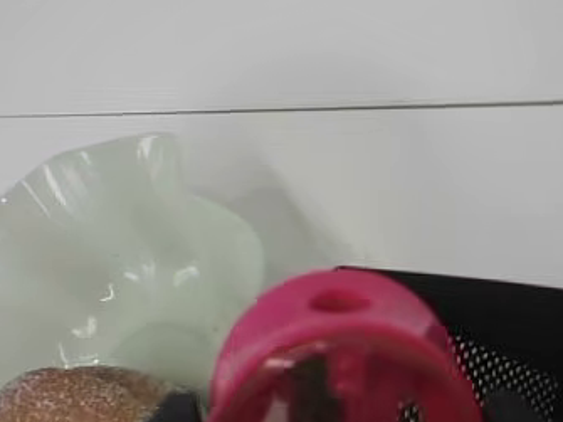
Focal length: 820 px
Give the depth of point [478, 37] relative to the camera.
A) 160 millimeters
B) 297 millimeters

B

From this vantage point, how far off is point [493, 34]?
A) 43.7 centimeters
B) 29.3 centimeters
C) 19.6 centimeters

B

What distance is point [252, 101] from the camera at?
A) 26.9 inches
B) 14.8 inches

B

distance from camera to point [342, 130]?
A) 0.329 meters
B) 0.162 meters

A

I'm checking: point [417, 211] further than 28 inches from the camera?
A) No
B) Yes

A

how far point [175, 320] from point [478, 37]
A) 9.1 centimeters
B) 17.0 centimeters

B

